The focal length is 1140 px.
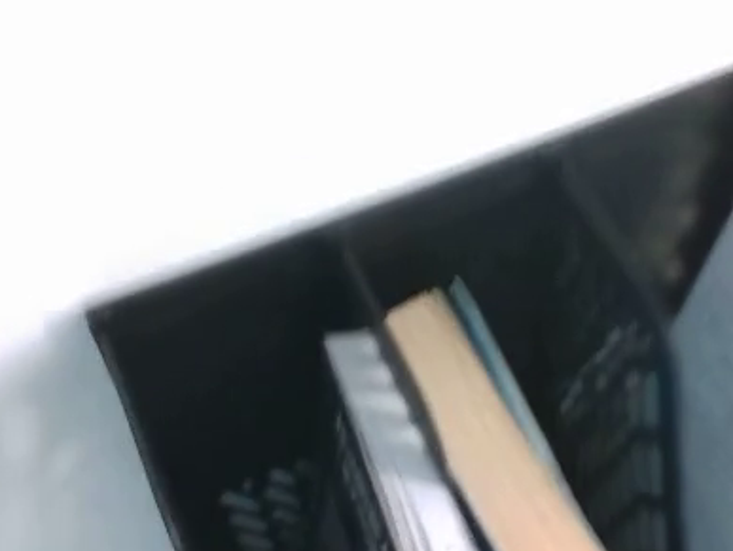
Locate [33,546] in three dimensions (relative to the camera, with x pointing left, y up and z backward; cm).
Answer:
(13.2, -10.8, -45.7)

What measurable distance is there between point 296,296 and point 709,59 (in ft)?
0.578

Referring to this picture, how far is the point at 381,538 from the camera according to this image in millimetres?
336

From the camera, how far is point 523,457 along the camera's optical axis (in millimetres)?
364

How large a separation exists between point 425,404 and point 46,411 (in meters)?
0.143

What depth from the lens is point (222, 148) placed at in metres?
0.353

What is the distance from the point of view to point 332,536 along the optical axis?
408 millimetres

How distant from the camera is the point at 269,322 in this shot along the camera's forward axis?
1.292ft

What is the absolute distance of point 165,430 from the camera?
411 millimetres

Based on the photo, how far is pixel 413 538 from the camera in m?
0.315

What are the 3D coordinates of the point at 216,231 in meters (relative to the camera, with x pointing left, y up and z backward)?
(0.048, 0.014, -0.377)

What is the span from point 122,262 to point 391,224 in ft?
0.295

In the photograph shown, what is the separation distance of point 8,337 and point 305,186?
106 millimetres

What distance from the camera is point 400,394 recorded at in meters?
0.343

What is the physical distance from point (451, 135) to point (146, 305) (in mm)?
117

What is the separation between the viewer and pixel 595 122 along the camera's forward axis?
1.355 ft

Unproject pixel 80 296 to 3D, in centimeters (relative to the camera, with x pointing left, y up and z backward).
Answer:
(9.1, -0.7, -37.1)

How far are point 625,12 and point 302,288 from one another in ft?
0.468

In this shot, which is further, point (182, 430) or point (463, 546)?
point (182, 430)
